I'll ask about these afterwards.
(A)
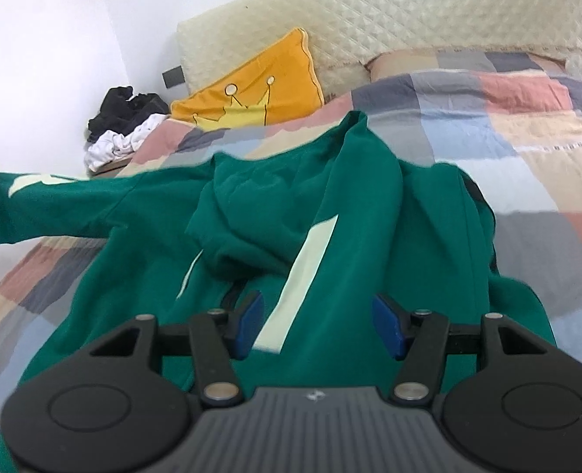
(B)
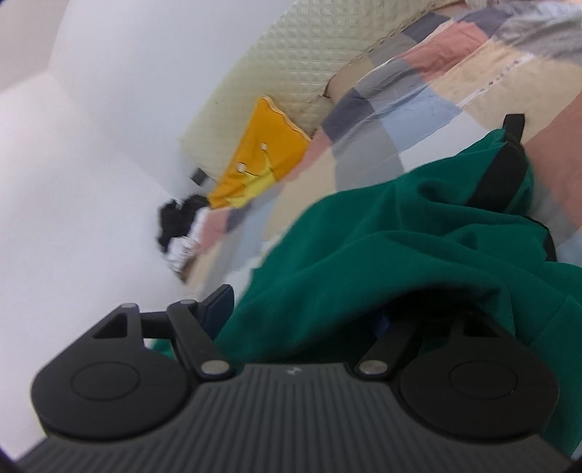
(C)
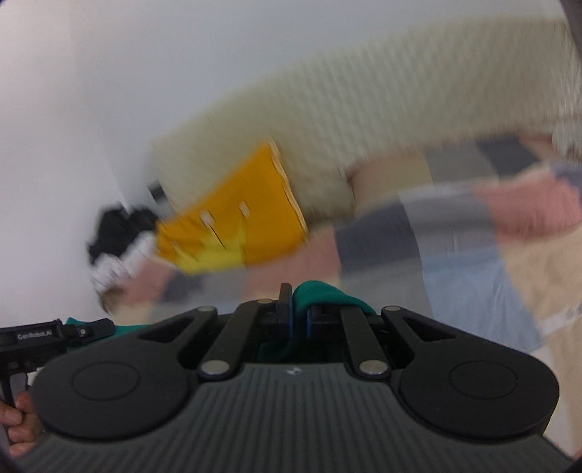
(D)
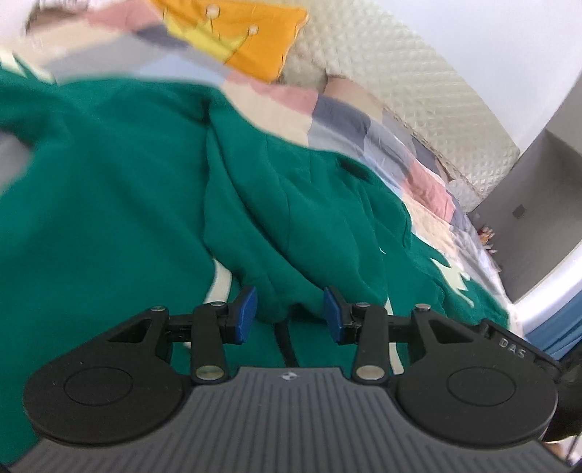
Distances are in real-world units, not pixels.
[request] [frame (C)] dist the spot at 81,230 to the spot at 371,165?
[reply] 1377 mm
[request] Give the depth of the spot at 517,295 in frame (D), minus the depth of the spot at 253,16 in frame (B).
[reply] 241 mm
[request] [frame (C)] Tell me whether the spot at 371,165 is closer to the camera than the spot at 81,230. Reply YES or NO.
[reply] YES
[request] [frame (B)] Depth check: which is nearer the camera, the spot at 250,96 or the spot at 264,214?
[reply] the spot at 264,214
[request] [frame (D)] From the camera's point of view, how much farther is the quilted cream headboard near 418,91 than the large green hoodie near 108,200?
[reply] 762 mm
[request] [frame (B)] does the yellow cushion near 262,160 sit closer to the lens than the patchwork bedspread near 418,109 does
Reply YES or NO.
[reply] NO
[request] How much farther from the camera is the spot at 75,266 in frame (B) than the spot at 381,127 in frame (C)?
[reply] 372 mm
